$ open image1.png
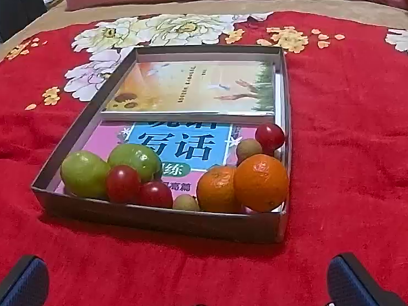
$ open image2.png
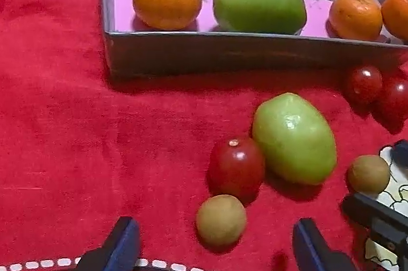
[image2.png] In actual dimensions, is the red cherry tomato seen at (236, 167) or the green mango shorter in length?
The red cherry tomato.

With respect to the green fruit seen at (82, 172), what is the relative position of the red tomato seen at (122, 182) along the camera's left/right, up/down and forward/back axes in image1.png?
Right: 0.035 m / down: 0.007 m / back: 0.007 m.

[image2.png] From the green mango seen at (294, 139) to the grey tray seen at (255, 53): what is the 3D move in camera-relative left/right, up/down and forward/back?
Left: 0.016 m / up: 0.047 m / forward: 0.017 m.

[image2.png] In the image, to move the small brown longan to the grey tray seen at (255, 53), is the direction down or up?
Up.

